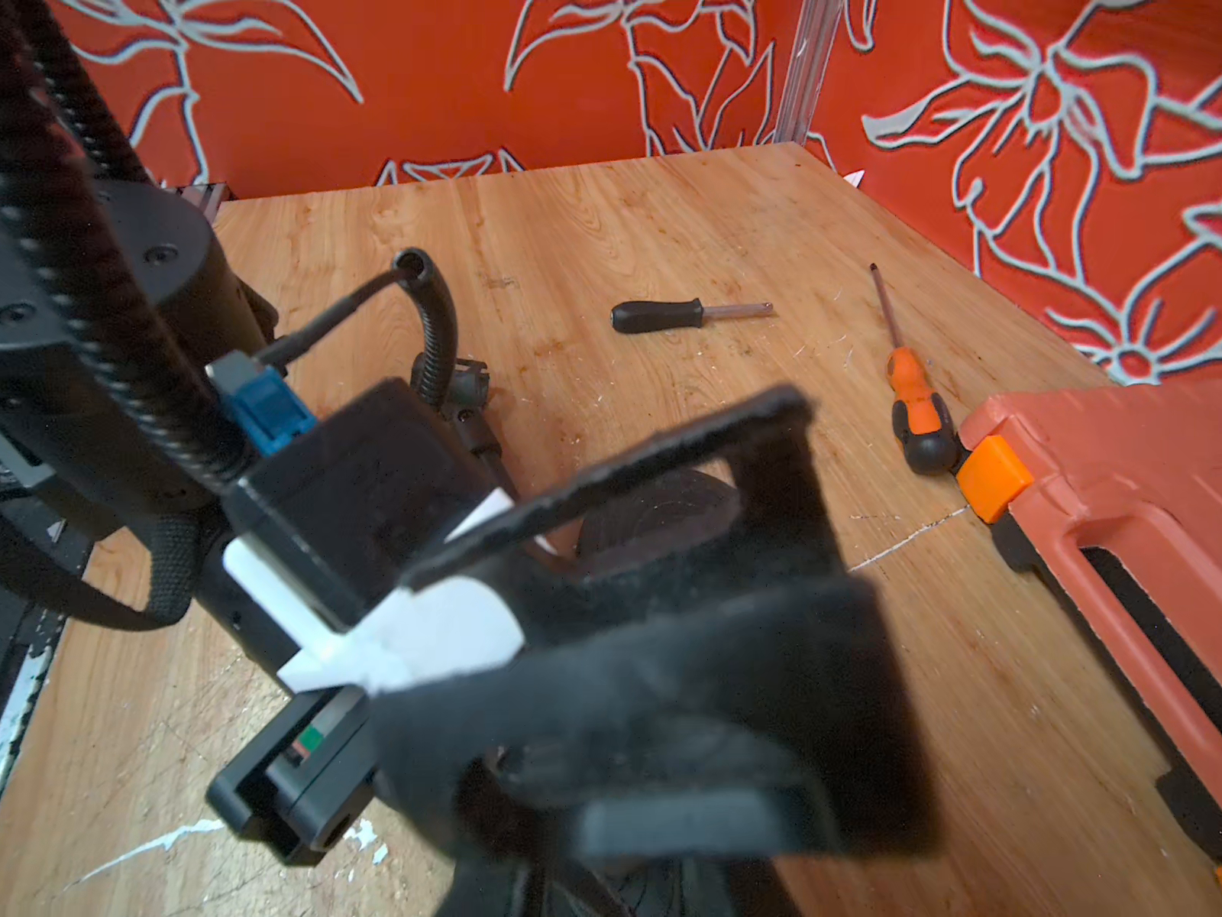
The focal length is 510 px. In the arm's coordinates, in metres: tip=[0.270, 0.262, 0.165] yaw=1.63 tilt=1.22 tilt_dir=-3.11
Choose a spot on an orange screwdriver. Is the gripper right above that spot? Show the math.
Orange screwdriver: pixel (924, 431)
Going straight down, the gripper lands at: (594, 863)
Gap right in the image ≈ 0.201 m
Gap up in the image ≈ 0.203 m
Image right, in the arm's axes = (cos(yaw), sin(yaw)) = (cos(1.63), sin(1.63)) = (-0.059, 0.998)
Image up, in the arm's axes = (-sin(yaw), cos(yaw)) = (-0.998, -0.059)
Move = gap right × image right + gap up × image up = 0.201 × (-0.059, 0.998) + 0.203 × (-0.998, -0.059) = (-0.214, 0.189) m
Goal = tip + move = (0.270, 0.262) + (-0.214, 0.189) = (0.056, 0.451) m
Distance to move = √((-0.214)² + 0.189²) = 0.286 m
Lined up (within 0.02 m)? 0.286 ≥ 0.02, so no
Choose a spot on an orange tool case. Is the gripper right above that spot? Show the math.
Orange tool case: pixel (1178, 501)
Going straight down, the gripper lands at: (594, 863)
Gap right in the image ≈ 0.291 m
Gap up in the image ≈ 0.134 m
Image right, in the arm's axes = (cos(yaw), sin(yaw)) = (cos(1.63), sin(1.63)) = (-0.059, 0.998)
Image up, in the arm's axes = (-sin(yaw), cos(yaw)) = (-0.998, -0.059)
Move = gap right × image right + gap up × image up = 0.291 × (-0.059, 0.998) + 0.134 × (-0.998, -0.059) = (-0.151, 0.283) m
Goal = tip + move = (0.270, 0.262) + (-0.151, 0.283) = (0.119, 0.545) m
Distance to move = √((-0.151)² + 0.283²) = 0.321 m
Lined up (within 0.02 m)? 0.321 ≥ 0.02, so no
